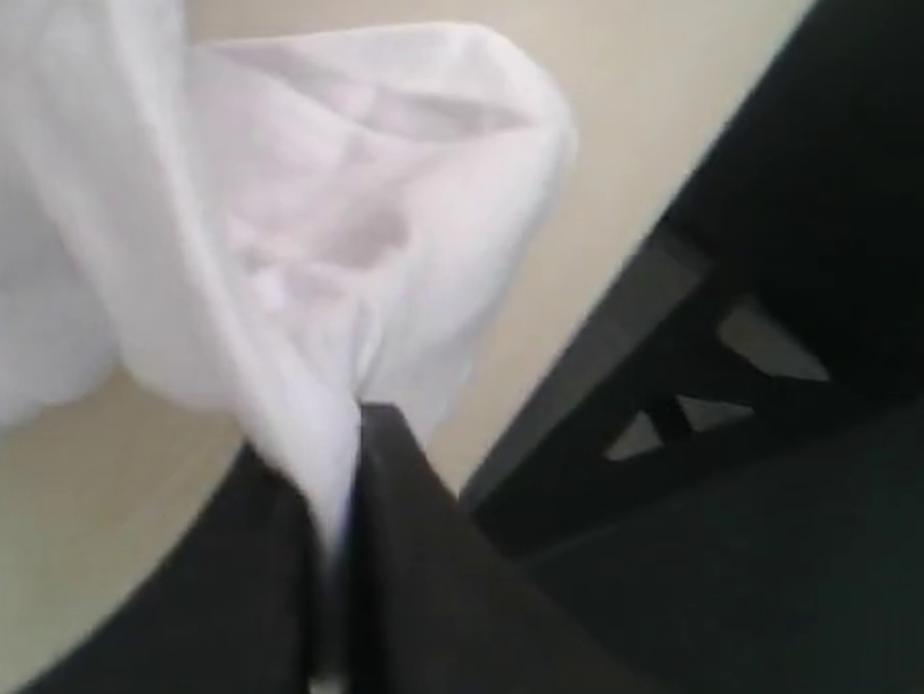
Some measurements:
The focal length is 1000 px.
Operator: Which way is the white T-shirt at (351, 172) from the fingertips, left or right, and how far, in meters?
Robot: right by 0.005 meters
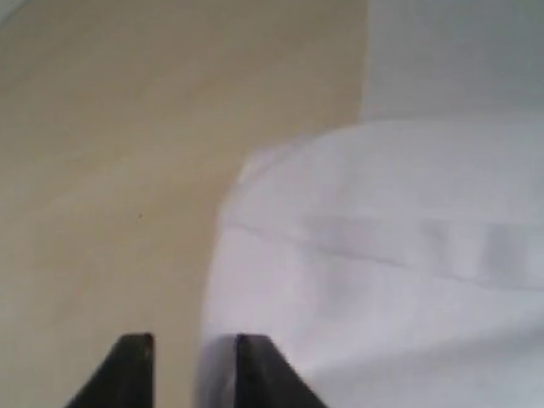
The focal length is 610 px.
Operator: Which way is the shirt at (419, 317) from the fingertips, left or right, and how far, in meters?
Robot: right by 0.069 meters
